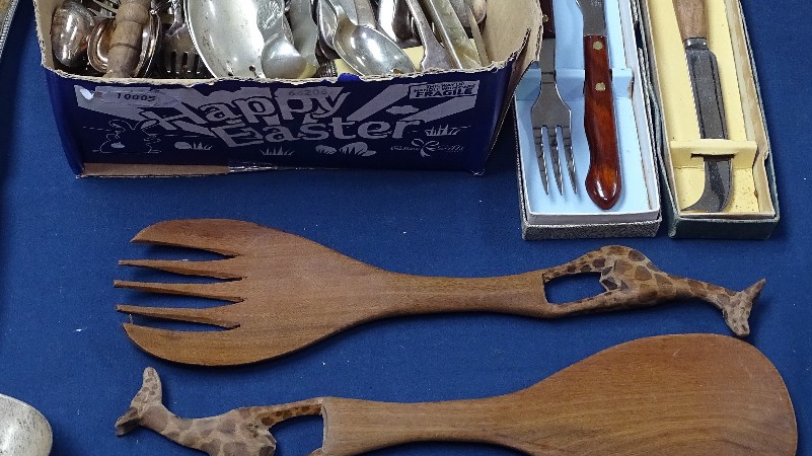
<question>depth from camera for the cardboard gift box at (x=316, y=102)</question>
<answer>788 millimetres</answer>
